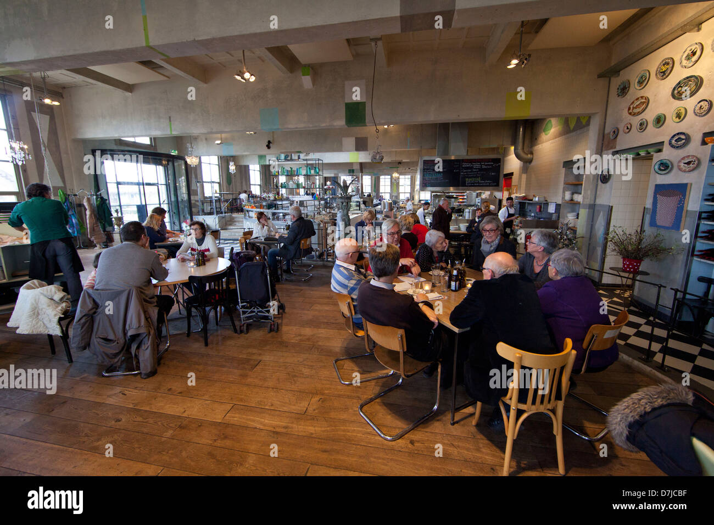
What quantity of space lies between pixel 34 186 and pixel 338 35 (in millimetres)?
4227

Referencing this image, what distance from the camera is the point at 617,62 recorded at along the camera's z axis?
174 inches

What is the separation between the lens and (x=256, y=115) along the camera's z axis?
596 cm

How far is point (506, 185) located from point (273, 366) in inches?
402

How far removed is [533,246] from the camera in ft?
9.70

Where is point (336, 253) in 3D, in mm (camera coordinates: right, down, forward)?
(-194, -88, 2934)

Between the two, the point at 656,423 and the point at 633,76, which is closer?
the point at 656,423

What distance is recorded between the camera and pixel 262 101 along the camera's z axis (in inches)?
232

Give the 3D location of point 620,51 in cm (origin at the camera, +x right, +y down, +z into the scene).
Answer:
(397, -317, 457)

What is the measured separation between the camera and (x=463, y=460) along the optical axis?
6.32 ft

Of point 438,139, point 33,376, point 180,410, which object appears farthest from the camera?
point 438,139

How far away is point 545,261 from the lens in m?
2.93

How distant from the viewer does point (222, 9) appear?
2906mm

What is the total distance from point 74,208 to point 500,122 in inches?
454

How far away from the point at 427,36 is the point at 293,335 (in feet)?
15.7

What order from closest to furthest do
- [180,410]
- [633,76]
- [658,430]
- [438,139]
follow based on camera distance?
[658,430] → [180,410] → [633,76] → [438,139]

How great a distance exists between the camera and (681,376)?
2.77 m

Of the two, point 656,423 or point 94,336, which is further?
point 94,336

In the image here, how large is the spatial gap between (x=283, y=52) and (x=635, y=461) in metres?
6.53

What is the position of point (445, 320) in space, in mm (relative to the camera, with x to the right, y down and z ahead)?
(614, 407, 2111)

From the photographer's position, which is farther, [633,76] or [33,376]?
[633,76]

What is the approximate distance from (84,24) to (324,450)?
4776 millimetres

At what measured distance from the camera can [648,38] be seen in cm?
407
